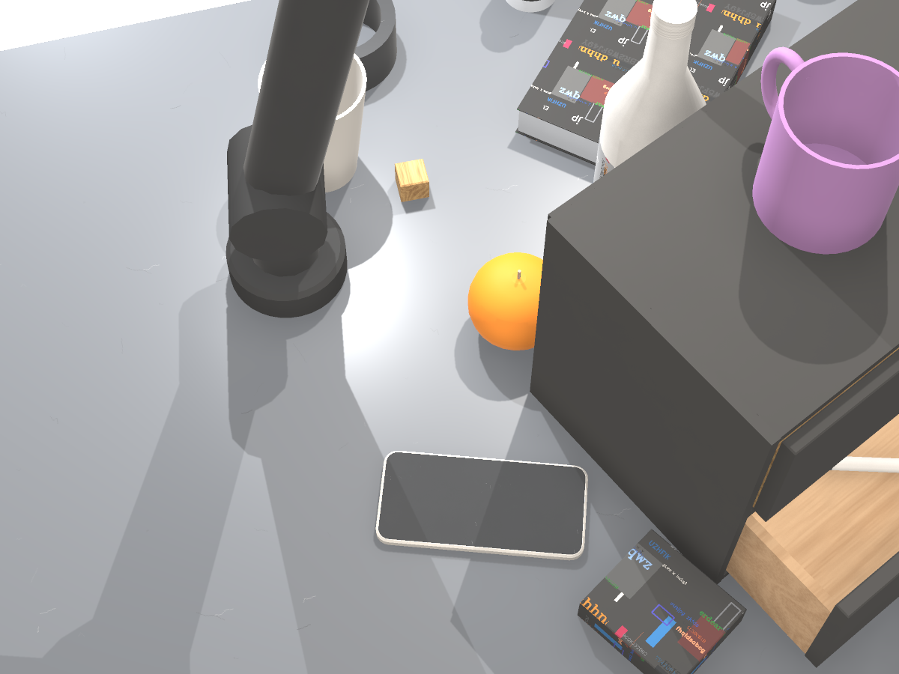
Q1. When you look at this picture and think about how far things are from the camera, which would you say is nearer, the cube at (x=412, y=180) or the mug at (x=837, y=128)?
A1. The mug

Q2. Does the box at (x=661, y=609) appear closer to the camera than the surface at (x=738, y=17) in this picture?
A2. Yes

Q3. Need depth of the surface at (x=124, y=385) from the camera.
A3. 1.29 metres

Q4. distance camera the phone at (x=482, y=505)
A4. 1.23 metres

